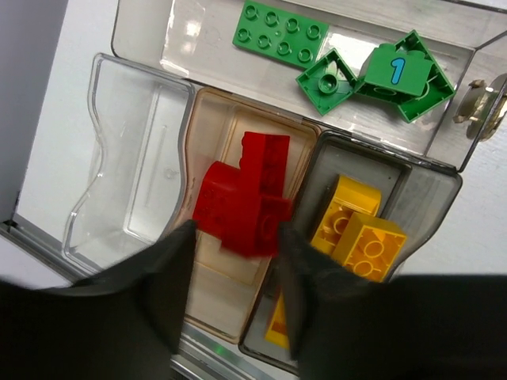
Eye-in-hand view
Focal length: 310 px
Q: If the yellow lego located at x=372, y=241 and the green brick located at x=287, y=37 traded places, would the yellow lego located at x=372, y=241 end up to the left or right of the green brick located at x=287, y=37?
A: Left
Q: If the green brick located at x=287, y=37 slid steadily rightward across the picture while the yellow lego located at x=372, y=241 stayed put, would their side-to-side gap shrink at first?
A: Yes
